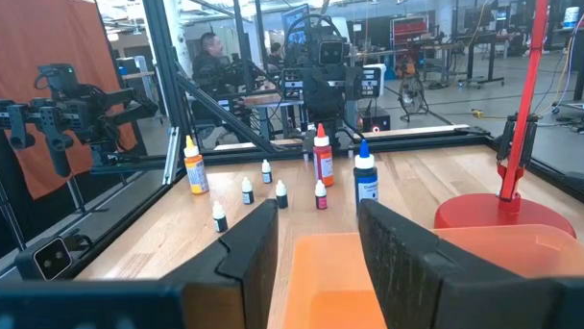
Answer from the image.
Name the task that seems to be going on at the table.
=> Probably sorting or picking up bottles
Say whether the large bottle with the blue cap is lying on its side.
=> No, it's upright.
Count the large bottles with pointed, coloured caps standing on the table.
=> There are three large bottles with pointed caps.
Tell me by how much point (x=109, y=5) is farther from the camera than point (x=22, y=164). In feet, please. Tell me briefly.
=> Estimated 3.2 ft.
